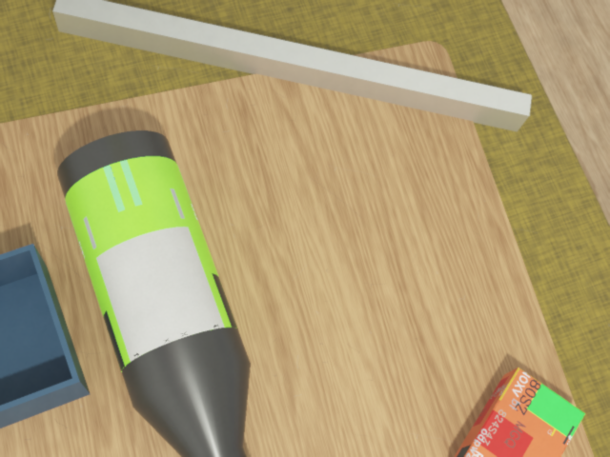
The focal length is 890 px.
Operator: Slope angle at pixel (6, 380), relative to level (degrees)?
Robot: 0
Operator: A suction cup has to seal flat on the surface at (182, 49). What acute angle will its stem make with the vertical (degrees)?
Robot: 90
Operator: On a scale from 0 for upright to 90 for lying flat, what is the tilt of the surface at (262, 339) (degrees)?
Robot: 90
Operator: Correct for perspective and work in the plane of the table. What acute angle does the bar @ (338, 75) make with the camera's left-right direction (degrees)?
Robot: 11
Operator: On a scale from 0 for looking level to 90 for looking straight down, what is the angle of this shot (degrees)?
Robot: 70
